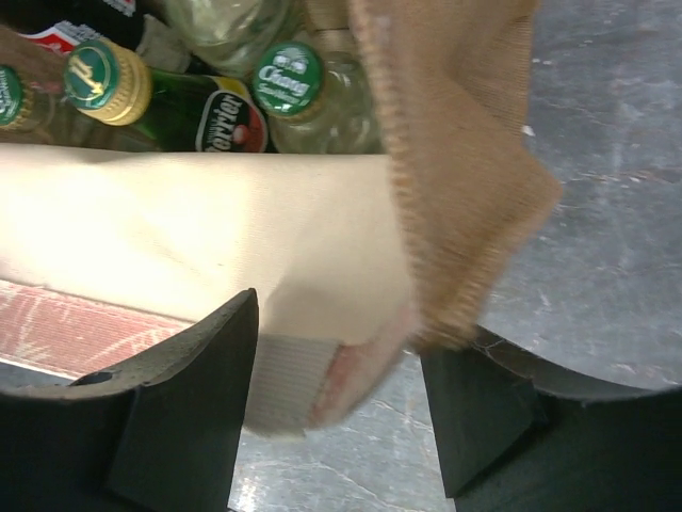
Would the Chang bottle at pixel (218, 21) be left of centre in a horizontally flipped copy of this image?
no
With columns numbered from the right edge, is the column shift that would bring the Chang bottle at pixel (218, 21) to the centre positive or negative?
negative
